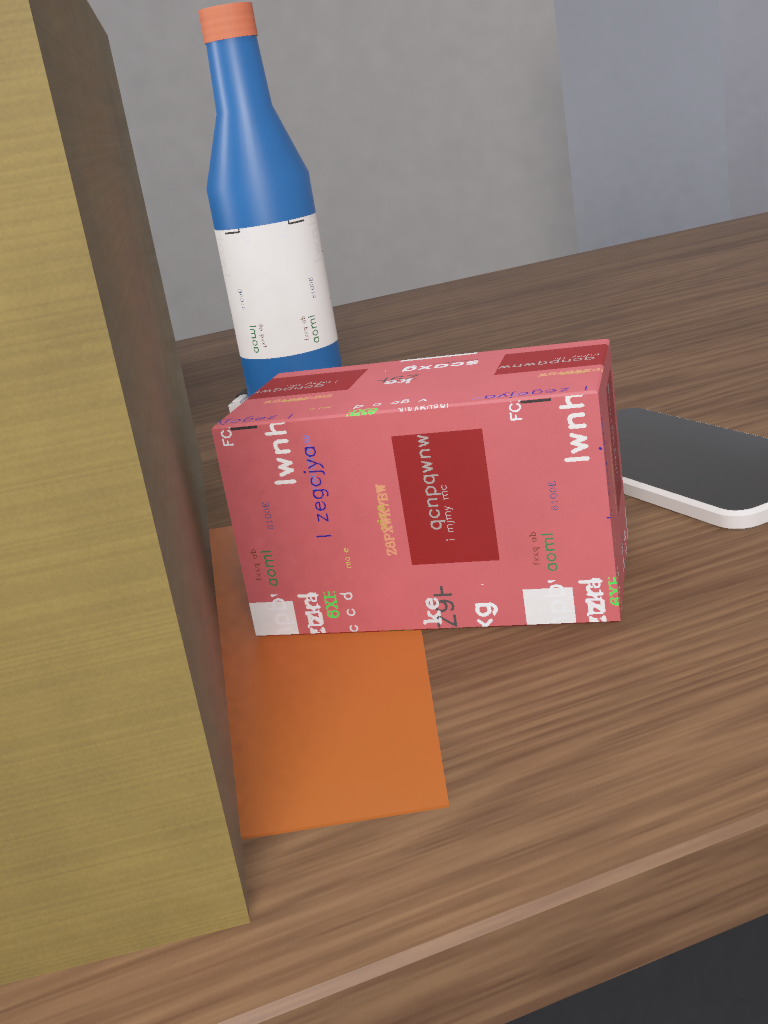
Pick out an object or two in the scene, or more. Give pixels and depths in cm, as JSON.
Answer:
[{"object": "box", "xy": [430, 493], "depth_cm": 36.8}, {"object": "bottle", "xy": [263, 213], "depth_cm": 64.1}]

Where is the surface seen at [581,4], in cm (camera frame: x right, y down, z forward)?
(33.1, -85.0, 192.6)

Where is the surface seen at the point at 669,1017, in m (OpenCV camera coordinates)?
(0.324, 0.574, 1.306)

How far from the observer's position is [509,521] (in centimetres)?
36.5

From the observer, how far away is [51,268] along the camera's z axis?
210 millimetres

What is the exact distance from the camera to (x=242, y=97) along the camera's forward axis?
63.4cm

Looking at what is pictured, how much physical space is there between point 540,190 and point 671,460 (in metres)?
3.04

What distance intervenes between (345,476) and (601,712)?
0.11 m

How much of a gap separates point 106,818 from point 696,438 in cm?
34.3

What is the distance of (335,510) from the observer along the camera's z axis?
37.8 centimetres

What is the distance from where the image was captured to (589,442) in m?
0.35

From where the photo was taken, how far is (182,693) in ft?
0.79

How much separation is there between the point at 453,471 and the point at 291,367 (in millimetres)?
324

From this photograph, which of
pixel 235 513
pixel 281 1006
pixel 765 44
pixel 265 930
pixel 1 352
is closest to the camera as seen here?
pixel 1 352

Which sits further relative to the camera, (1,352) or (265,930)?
(265,930)

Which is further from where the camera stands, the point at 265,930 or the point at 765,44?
the point at 765,44

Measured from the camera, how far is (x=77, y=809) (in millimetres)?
245

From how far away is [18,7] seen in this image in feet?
0.65
